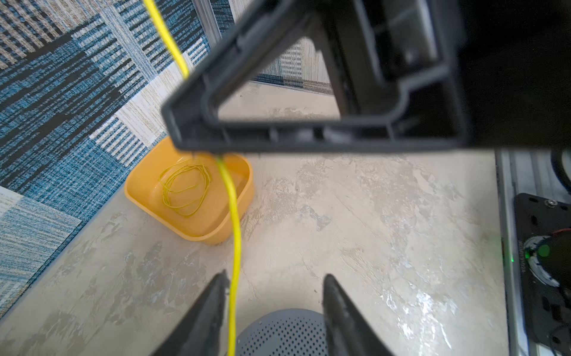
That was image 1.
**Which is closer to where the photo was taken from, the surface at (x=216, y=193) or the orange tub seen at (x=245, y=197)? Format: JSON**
{"result": "orange tub seen at (x=245, y=197)"}

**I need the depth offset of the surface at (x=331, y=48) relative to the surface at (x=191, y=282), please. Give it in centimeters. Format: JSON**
{"result_cm": -26.7}

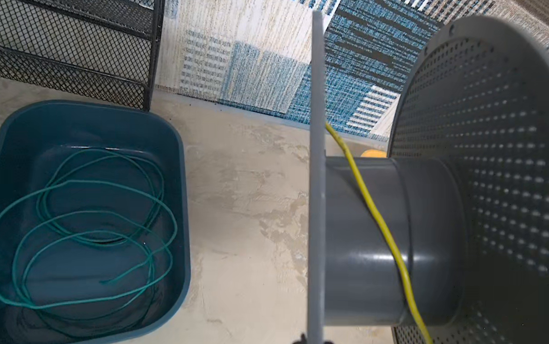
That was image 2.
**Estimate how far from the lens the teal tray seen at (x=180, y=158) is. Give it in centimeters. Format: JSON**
{"result_cm": 38.9}

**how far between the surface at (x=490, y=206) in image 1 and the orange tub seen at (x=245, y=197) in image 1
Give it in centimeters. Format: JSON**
{"result_cm": 40.4}

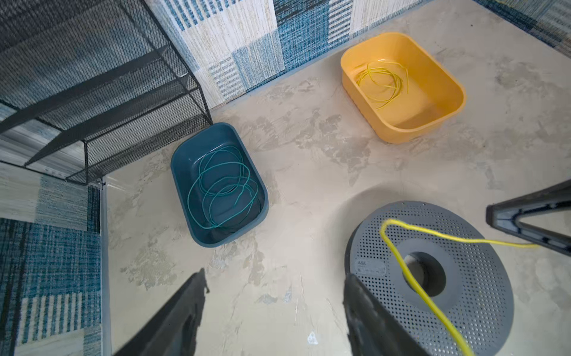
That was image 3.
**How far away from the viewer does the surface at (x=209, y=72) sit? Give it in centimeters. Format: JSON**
{"result_cm": 51.1}

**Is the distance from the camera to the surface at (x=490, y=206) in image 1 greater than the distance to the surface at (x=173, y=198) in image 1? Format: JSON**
{"result": false}

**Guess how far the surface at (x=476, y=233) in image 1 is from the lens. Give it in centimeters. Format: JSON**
{"result_cm": 30.8}

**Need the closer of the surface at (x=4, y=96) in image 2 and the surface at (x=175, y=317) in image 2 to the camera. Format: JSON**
{"result": "surface at (x=175, y=317) in image 2"}

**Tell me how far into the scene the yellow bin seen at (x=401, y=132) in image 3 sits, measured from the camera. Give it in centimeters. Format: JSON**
{"result_cm": 37.3}

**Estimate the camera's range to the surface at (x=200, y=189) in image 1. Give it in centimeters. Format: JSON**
{"result_cm": 43.2}

